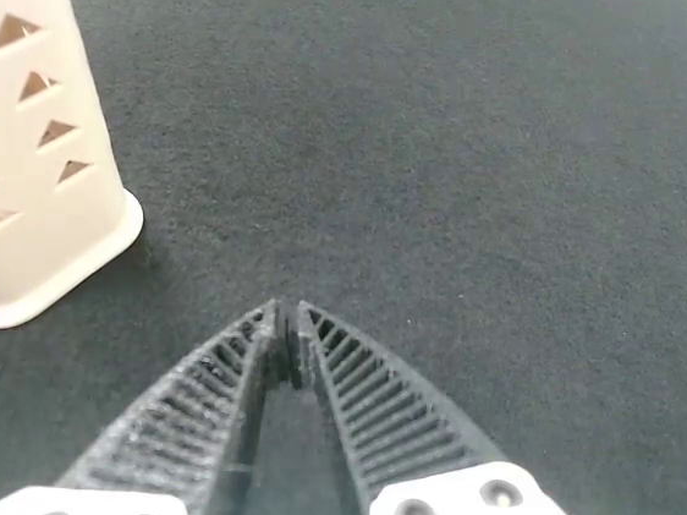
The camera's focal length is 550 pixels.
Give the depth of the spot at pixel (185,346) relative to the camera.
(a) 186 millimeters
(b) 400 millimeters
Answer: (a)
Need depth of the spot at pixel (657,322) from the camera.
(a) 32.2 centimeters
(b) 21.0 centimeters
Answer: (b)
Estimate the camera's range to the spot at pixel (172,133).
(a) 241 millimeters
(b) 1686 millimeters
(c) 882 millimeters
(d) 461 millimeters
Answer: (a)
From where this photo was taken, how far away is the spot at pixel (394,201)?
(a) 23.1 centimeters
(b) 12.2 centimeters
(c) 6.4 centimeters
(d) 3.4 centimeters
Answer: (a)
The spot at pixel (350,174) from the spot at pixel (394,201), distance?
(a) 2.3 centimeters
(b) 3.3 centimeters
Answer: (a)
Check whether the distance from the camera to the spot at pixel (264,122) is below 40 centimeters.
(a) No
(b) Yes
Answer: (b)
